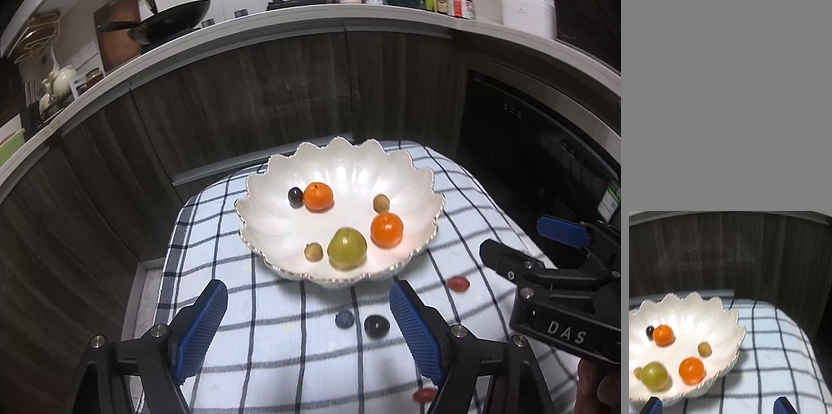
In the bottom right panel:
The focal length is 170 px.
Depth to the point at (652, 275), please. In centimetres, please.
Around 63.1 centimetres.

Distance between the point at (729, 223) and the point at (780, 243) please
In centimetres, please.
Around 19.0 centimetres.

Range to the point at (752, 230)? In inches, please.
Around 22.2 inches.

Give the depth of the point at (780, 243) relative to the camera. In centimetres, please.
Around 58.9 centimetres.

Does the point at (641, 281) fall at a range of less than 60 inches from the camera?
Yes.

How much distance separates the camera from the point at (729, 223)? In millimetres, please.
Around 547 millimetres.

